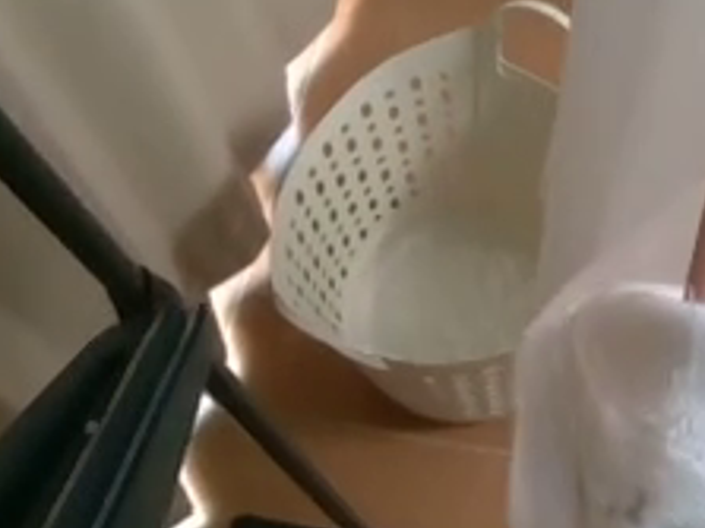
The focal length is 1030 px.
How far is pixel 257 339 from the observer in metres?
1.493

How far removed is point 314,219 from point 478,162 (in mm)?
241

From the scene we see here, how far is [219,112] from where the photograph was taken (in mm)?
1146

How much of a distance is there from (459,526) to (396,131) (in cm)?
50.7

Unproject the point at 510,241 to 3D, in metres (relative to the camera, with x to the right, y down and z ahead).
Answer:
(0.222, -0.030, 1.407)

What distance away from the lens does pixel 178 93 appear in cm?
104.6

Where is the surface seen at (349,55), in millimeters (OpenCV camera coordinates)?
(4, -317, 1628)

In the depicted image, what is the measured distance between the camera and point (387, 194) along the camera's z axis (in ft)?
4.468

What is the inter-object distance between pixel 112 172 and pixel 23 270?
0.453 ft

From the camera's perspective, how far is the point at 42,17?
0.863 m

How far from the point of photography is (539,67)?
129.8 centimetres

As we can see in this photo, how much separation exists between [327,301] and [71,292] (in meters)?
0.410

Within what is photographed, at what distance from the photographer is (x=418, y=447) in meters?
1.350

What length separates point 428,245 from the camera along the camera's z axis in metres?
1.415

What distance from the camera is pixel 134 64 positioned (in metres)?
0.974

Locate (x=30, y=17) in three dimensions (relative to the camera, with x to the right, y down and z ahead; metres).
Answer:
(-0.243, -0.187, 0.854)
